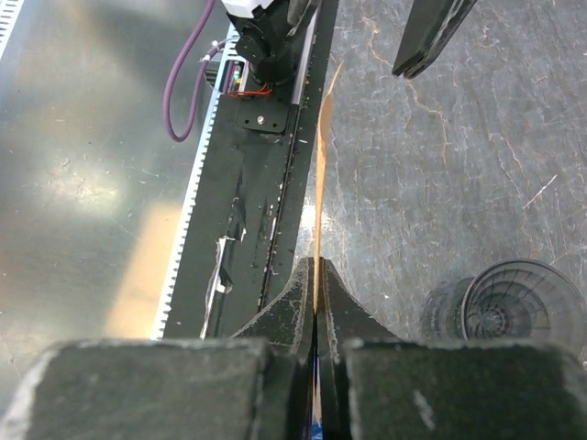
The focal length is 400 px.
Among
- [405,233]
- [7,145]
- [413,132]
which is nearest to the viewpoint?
[405,233]

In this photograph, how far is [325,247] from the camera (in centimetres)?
51.6

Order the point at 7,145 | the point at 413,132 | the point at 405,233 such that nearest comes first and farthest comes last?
the point at 405,233 < the point at 413,132 < the point at 7,145

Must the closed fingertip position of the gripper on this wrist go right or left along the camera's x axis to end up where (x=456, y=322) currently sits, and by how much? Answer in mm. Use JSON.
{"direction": "right", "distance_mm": 138}

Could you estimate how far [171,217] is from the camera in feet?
1.784

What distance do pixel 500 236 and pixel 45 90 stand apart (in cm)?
68.3

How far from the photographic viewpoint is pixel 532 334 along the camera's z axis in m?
0.347

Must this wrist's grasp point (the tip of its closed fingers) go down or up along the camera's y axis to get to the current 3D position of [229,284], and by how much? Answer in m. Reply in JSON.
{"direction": "down", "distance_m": 0.065}

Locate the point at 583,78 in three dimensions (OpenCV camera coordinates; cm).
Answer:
(41.8, -20.5, 53.7)

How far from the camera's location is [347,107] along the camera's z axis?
561 millimetres

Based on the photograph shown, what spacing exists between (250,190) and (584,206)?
1.461 feet

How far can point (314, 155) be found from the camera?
550 mm

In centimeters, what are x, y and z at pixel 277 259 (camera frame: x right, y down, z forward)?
(-2.0, 5.2, 52.0)

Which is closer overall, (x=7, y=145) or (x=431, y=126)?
(x=431, y=126)

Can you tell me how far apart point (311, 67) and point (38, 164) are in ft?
1.356

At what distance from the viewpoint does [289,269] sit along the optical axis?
20.34 inches

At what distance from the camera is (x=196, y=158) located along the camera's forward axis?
1.842ft

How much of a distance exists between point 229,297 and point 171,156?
21.5cm

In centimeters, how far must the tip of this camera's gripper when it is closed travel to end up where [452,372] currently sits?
11.8

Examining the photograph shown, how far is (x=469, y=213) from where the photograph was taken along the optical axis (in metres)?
0.507

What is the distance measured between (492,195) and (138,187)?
48.1 centimetres

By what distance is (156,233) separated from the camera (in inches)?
21.29

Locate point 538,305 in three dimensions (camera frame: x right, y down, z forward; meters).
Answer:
(0.224, 0.078, 0.343)

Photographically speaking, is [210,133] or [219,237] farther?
[210,133]

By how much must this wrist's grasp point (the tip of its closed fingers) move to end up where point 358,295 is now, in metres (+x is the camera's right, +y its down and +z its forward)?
(0.074, 0.078, 0.347)

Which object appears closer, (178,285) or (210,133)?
(178,285)

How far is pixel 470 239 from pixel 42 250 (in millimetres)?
568
